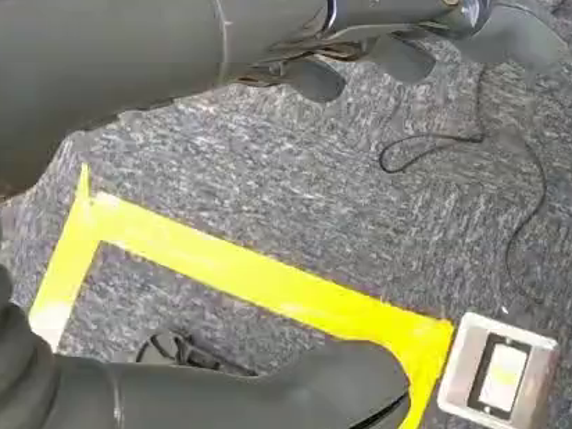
Q: Tell me the distance from the viewpoint to the spot at pixel x=157, y=307.
A: approx. 35.0 inches
Q: Depth estimate for the spot at pixel x=562, y=172, please.
A: approx. 27.1 inches
Q: What's the camera-distance offset of the spot at pixel x=213, y=108 beyond the spot at pixel x=489, y=403?
A: approx. 8.0 inches
Q: How far does the spot at pixel x=417, y=315 lie from the point of view of this shot?
A: approx. 29.2 inches
